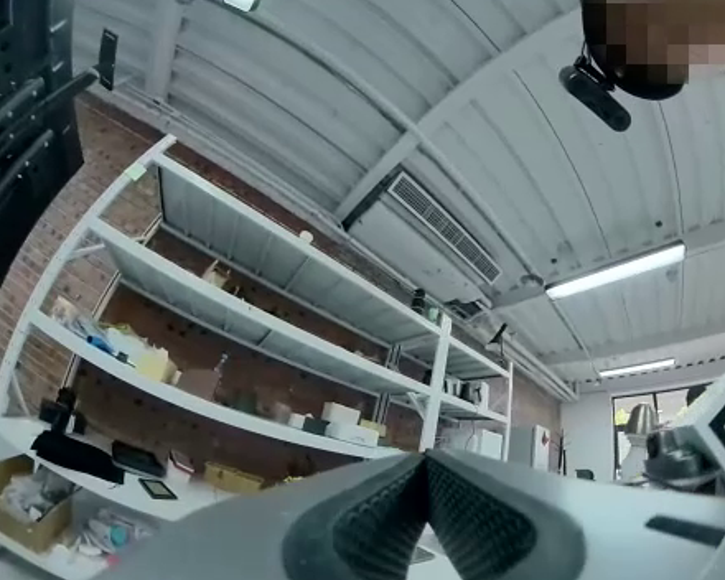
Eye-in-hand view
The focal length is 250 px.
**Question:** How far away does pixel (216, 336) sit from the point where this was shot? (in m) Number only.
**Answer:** 1.60

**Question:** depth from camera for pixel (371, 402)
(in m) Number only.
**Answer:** 1.99

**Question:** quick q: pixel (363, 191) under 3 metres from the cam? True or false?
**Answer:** true

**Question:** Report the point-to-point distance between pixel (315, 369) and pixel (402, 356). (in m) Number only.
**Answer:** 0.90

